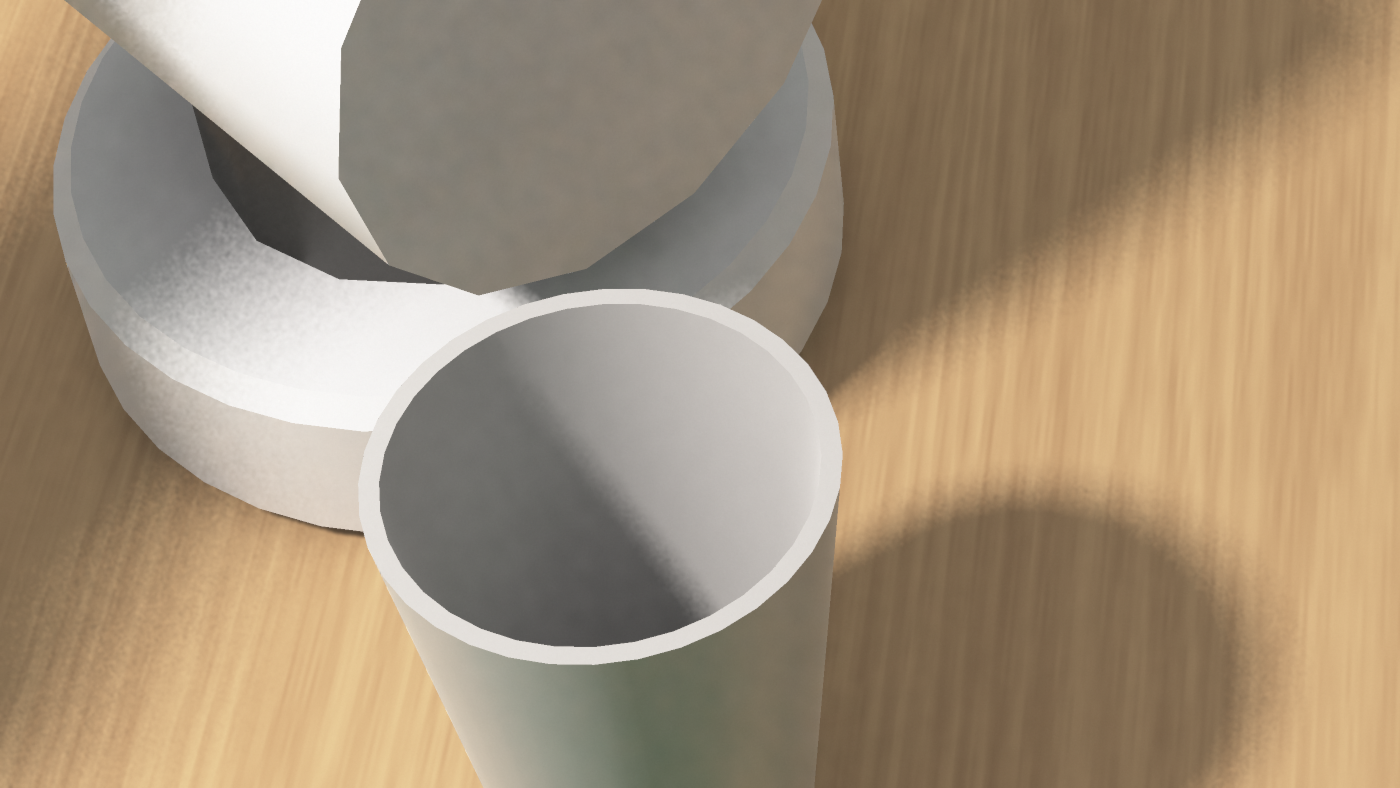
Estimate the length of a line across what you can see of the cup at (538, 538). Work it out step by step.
True size: about 6.6 cm
Opposite edges: (365, 538), (835, 538)
Size in pixels = 835 - 365 = 470 px
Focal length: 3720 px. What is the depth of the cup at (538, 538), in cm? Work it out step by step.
Distance = focal length * true size / size in pixels = 3720 * 6.6 / 470 = 52.2 cm
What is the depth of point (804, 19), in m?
0.606
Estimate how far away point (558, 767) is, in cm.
53.0
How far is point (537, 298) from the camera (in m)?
0.615
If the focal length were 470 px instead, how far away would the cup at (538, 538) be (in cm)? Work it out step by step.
Distance = focal length * true size / size in pixels = 470 * 6.6 / 470 = 6.6 cm
